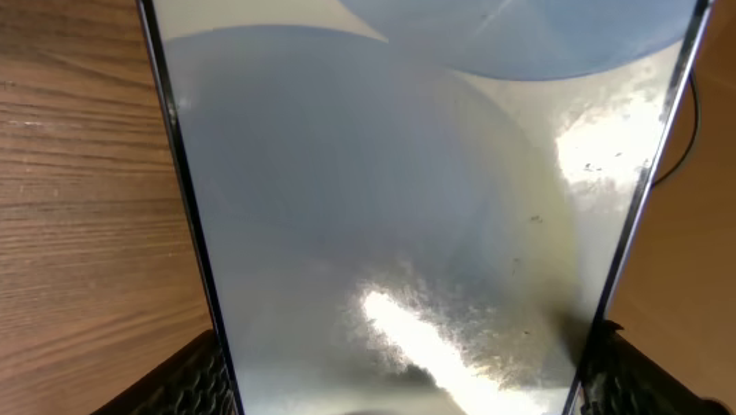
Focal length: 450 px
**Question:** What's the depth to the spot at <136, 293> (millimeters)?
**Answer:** about 286 mm

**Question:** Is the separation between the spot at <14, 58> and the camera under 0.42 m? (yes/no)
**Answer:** yes

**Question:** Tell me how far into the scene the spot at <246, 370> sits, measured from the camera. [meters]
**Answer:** about 0.093 m

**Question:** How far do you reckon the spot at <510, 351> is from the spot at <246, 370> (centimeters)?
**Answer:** about 5.4 cm

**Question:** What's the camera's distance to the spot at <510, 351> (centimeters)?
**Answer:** about 9.1 cm

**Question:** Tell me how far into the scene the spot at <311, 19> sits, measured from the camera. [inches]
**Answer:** about 2.4 in

